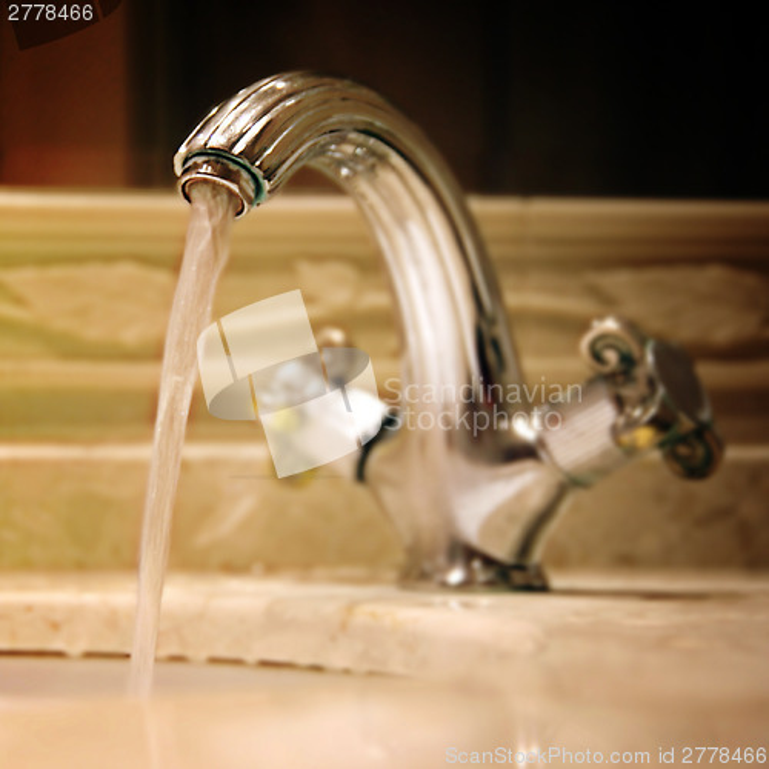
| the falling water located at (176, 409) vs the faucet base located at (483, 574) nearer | The falling water. |
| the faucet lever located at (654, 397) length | 6.2 cm. |
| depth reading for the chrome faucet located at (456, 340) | 47.8 cm. |
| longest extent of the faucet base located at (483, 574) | 4.7 cm. |
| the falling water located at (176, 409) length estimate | 14.5 cm. |
